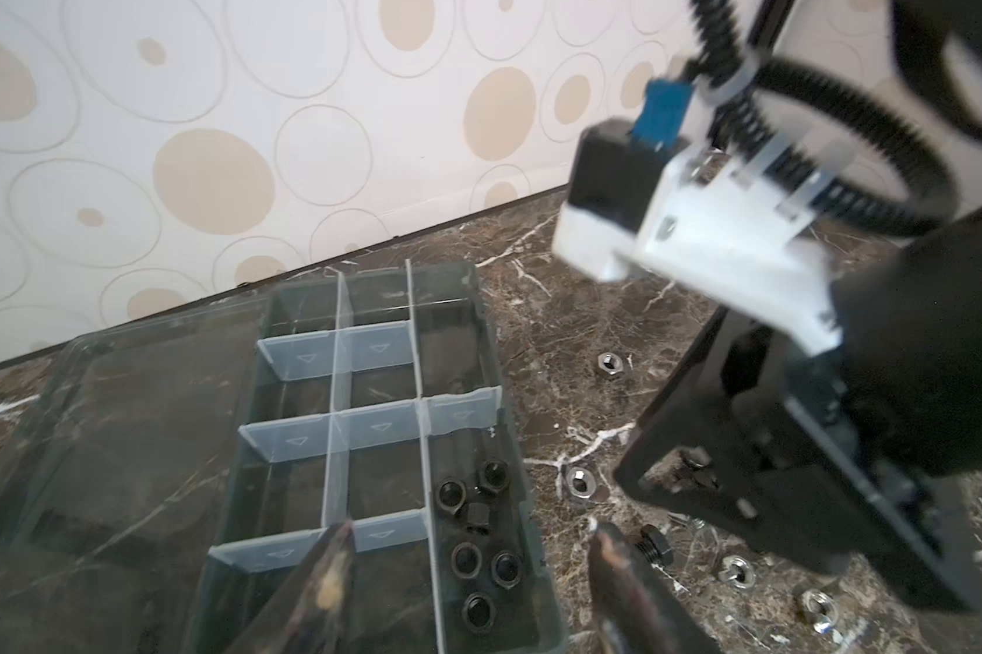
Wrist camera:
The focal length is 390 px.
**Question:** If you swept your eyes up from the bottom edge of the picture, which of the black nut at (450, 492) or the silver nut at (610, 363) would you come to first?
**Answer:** The black nut.

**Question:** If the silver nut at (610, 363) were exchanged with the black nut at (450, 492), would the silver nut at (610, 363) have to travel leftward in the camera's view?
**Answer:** Yes.

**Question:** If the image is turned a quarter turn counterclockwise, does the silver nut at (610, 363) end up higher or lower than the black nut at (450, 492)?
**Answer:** Higher.

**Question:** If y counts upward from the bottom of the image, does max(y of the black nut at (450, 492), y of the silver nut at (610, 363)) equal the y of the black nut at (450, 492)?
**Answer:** No.

